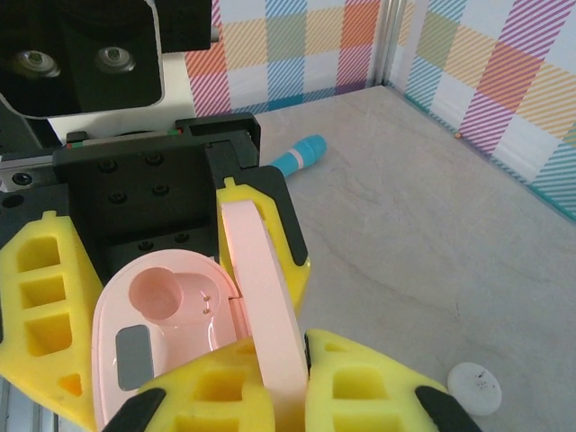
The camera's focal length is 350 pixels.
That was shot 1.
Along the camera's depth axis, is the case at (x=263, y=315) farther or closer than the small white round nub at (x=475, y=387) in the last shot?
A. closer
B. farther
A
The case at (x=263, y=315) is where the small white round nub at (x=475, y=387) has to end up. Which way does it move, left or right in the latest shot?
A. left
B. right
A
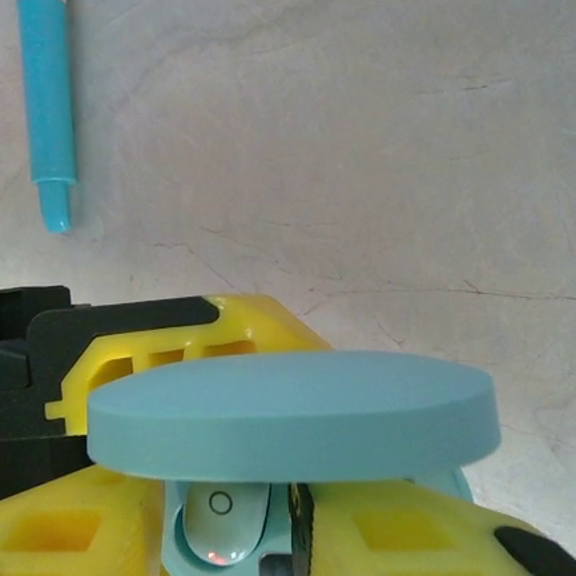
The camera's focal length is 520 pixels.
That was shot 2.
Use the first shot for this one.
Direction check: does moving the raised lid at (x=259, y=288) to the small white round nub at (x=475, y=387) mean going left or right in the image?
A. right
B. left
A
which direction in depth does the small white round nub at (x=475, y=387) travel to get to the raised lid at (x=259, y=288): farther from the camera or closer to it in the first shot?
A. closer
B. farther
A
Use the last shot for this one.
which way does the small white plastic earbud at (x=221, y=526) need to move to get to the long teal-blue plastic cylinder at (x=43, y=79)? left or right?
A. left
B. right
A
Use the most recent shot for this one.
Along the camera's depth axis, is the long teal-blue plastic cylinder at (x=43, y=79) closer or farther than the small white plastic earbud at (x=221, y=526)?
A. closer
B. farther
B
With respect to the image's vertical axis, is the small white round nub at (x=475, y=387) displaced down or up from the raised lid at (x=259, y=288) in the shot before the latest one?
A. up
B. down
B
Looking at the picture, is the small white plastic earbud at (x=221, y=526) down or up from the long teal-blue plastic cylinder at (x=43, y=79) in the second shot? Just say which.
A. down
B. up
A
